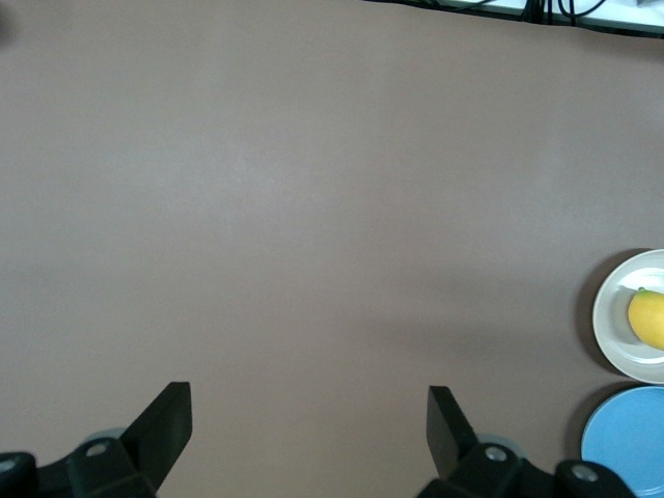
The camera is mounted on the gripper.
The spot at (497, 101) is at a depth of fifty-nine centimetres.
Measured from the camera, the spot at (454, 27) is fifty-nine centimetres away.
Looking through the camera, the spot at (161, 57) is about sixty centimetres away.
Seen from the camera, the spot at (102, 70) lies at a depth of sixty-one centimetres.
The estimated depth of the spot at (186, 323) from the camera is sixty-two centimetres.
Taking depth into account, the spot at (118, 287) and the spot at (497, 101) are sixty-four centimetres apart.
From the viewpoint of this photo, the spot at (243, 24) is sixty centimetres away.
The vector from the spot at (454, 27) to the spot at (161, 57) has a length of forty-four centimetres.
